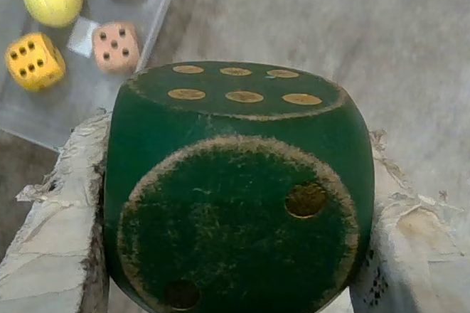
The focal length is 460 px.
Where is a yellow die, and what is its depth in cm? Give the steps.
Position in the image: (35, 63)
Opposite edges: (19, 39), (50, 85)
Apparent span = √((50 − 19)² + (85 − 39)²) = 55 px
Real span ≈ 6.1 cm
Depth = focal length × real span / apparent span = 460 × 6.1 / 55 = 51.0 cm
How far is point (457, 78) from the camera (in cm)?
53.5
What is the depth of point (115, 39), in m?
0.504
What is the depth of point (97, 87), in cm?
56.0
